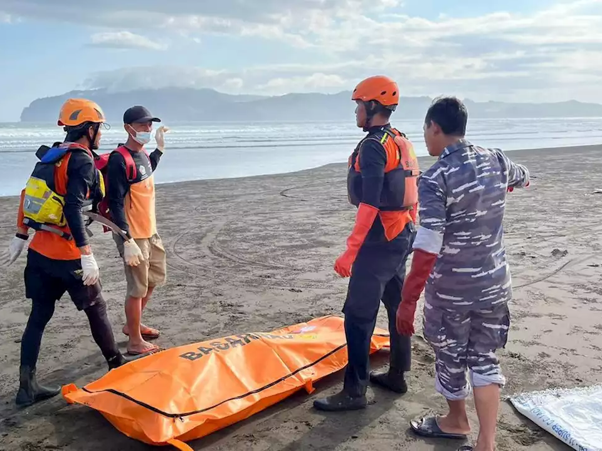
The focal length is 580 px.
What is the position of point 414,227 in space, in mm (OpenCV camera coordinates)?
(726, 14, 3725)

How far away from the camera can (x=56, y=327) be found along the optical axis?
5177mm

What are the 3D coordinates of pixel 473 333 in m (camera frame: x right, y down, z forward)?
(0.88, 0.55, 2.99)

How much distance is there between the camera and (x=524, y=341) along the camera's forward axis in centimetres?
478

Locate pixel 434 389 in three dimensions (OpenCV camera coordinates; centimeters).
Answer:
(90, 111, 395)

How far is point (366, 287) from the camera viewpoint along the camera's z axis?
3.52m

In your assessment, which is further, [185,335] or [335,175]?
[335,175]

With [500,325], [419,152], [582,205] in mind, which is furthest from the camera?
[419,152]

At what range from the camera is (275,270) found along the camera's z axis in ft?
23.2

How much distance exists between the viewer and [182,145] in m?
32.7

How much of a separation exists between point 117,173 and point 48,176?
2.53 ft

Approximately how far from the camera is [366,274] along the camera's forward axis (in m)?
3.53

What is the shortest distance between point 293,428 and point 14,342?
9.08ft

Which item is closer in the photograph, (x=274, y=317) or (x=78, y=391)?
(x=78, y=391)

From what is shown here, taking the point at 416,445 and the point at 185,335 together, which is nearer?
the point at 416,445

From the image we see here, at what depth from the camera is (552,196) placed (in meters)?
12.5

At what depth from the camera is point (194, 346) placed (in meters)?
3.84

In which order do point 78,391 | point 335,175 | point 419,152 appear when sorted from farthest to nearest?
point 419,152 → point 335,175 → point 78,391

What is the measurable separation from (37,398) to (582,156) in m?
23.3

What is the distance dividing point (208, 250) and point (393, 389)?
15.6 feet

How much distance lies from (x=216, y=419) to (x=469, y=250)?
1.69 metres

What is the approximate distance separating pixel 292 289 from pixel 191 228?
3.94 m

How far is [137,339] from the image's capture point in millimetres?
4632
